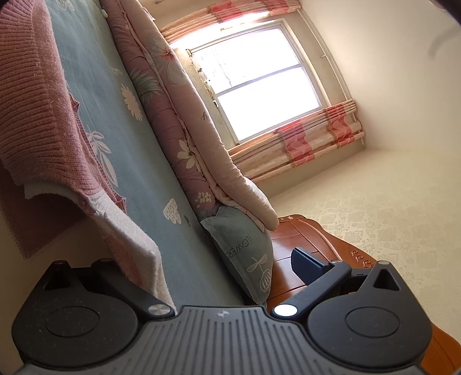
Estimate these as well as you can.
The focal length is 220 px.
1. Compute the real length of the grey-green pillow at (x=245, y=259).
around 400 millimetres
